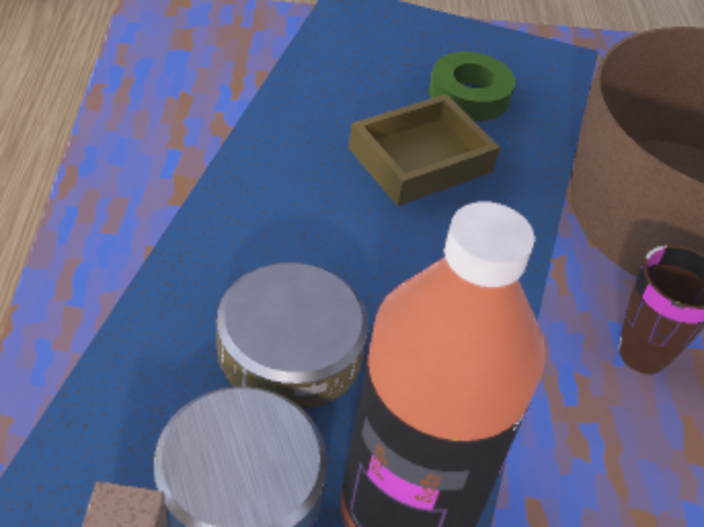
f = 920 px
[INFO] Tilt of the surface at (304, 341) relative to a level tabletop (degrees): 0
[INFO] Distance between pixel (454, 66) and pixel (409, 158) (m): 0.106
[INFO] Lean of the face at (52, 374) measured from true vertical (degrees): 90
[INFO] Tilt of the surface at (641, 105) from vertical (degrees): 7
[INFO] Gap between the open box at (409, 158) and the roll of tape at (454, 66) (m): 0.008
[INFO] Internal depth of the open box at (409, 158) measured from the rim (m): 0.018
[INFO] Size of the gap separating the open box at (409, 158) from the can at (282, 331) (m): 0.103
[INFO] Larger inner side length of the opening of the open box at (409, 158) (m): 0.071
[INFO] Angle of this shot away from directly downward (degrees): 42
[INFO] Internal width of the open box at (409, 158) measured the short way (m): 0.054
